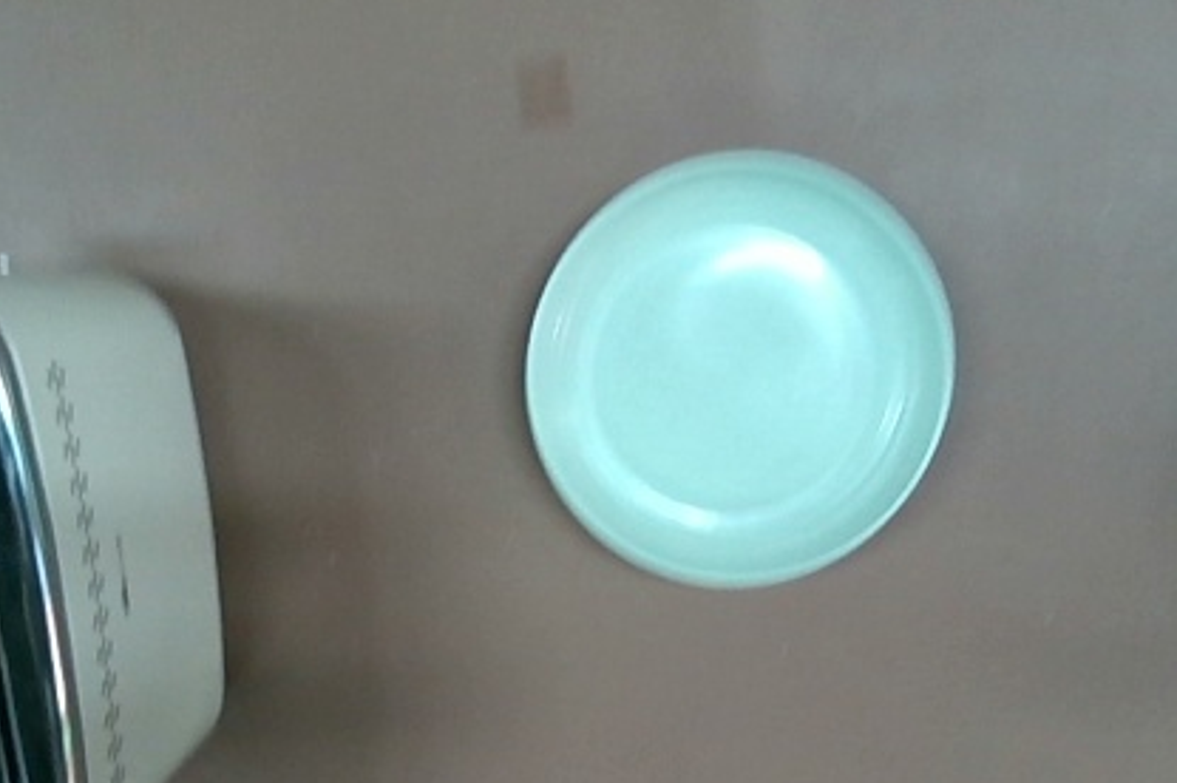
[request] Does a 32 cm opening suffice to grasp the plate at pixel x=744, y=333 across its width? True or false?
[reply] True.
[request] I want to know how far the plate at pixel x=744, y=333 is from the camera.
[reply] Approximately 52.7 cm.
